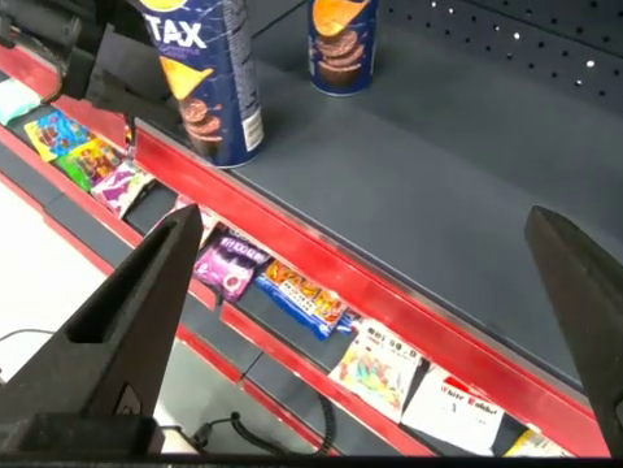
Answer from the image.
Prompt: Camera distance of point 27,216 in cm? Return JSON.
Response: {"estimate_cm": 143.8}

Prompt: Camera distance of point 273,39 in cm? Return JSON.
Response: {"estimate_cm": 49.2}

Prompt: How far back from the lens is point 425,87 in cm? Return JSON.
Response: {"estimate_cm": 44.1}

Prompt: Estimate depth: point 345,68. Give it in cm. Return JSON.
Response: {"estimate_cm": 40.4}

